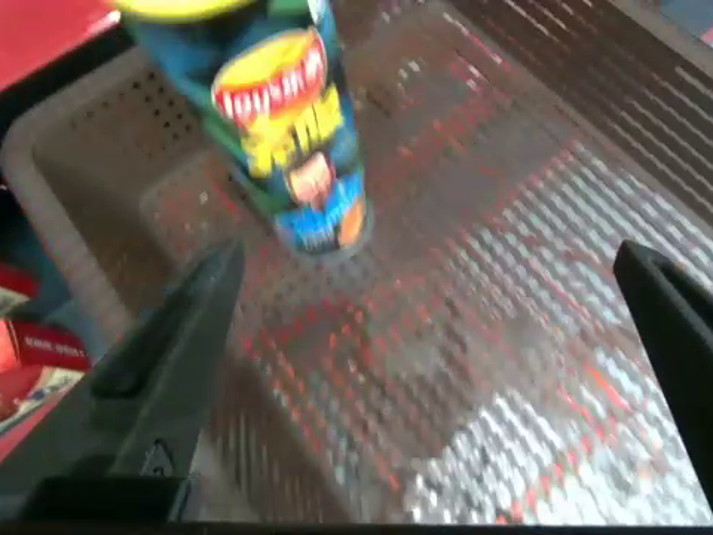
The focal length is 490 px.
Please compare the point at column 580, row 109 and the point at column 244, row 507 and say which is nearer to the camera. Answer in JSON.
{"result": "point at column 244, row 507"}
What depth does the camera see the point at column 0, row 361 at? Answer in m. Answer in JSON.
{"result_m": 0.556}
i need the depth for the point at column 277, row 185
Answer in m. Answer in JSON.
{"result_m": 0.251}
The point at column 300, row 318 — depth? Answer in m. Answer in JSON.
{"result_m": 0.339}
